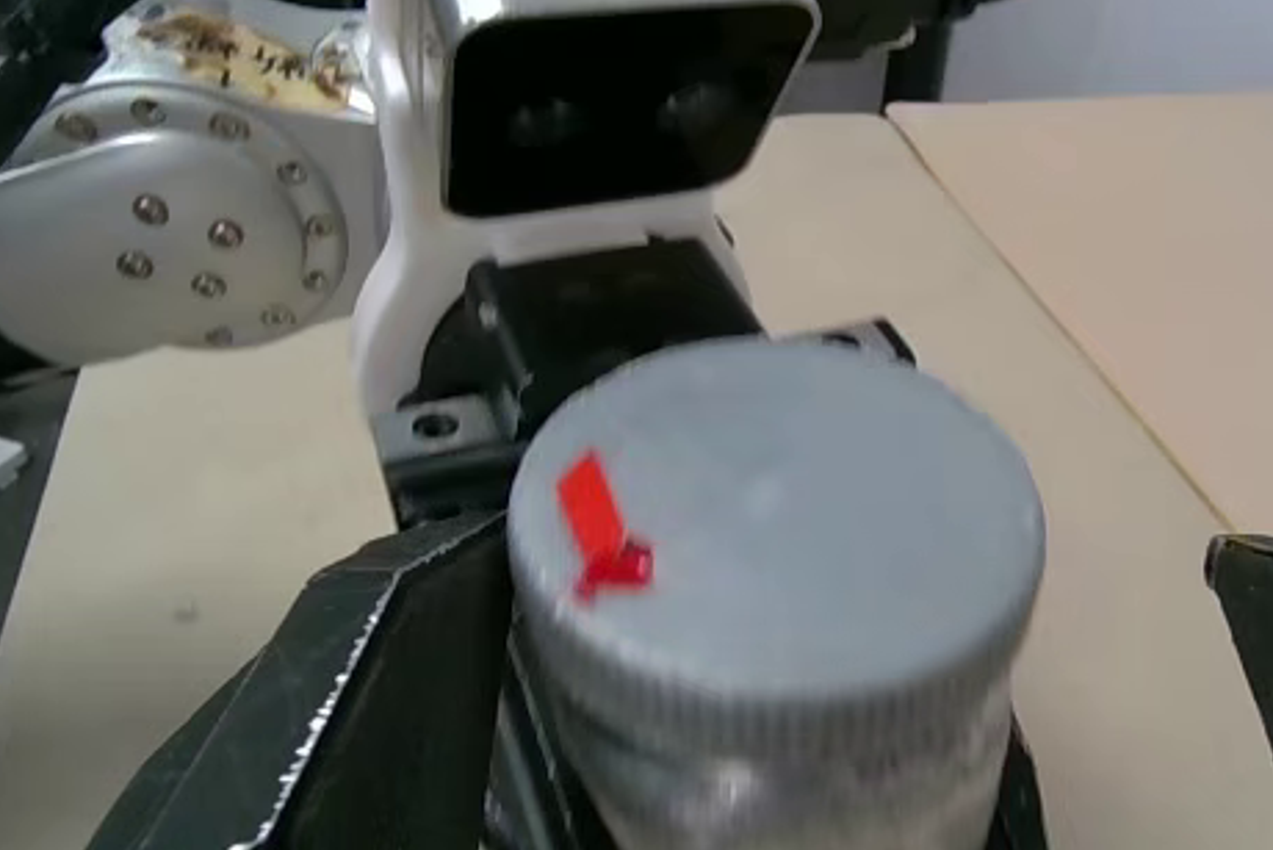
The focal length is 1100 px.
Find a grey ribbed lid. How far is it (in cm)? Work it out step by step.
Position in the image: (839, 524)
Edge pixels: (510, 546), (1041, 546)
Size in pixels = 1041 - 510 = 531 px
True size ~ 4.4 cm
Depth = focal length * true size / size in pixels = 1100 * 4.4 / 531 = 9.1 cm
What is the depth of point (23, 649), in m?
0.292
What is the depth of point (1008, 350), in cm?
45.5
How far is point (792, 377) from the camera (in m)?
0.108
